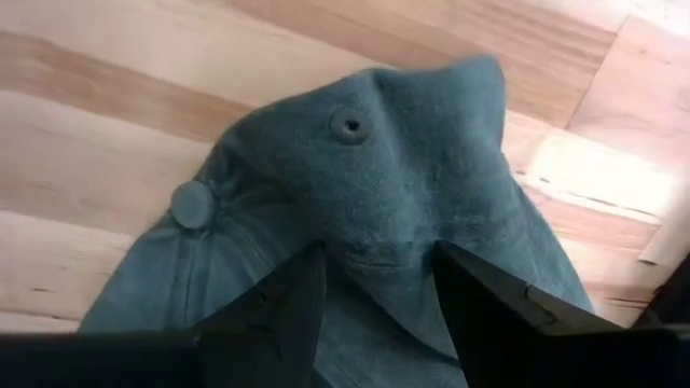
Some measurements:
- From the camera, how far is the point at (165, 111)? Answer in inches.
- Its depth is about 4.5 in.
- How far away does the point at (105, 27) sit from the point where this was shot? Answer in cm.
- Roughly 10.3 cm.
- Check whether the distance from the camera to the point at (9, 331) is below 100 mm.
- No.
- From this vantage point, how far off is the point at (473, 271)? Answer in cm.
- I'd estimate 8.1 cm.
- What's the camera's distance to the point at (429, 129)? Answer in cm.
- 11.3 cm, roughly.
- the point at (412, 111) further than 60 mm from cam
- Yes.
